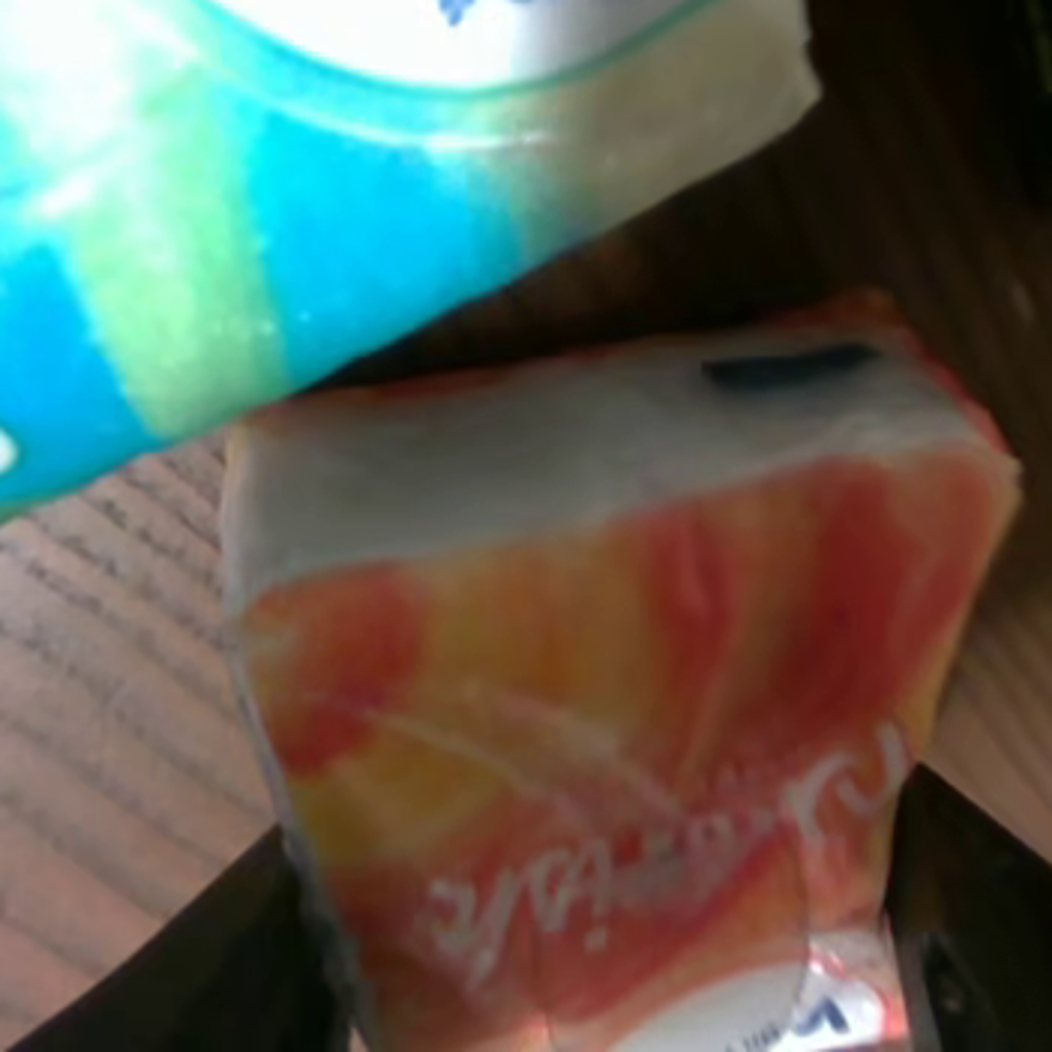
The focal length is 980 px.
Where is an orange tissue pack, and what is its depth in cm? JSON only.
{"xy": [609, 561], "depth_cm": 6.2}
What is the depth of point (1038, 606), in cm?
11.1
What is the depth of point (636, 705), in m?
0.07
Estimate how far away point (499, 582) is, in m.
0.06
